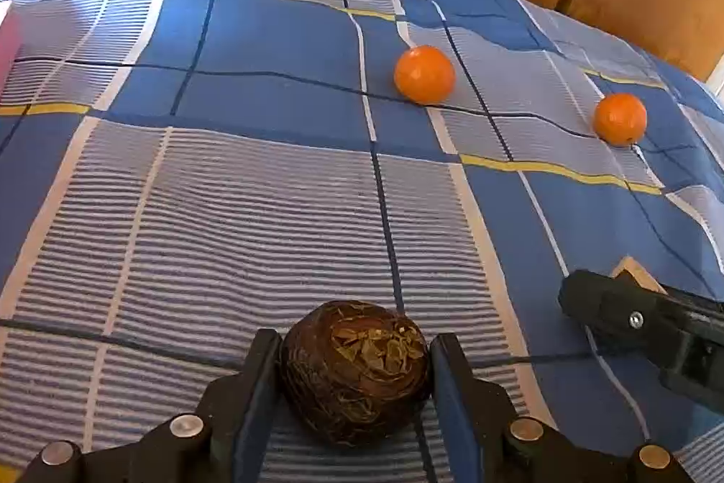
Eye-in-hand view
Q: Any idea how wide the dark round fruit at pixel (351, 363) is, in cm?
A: Roughly 3.9 centimeters
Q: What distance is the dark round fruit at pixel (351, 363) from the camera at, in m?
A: Roughly 0.103 meters
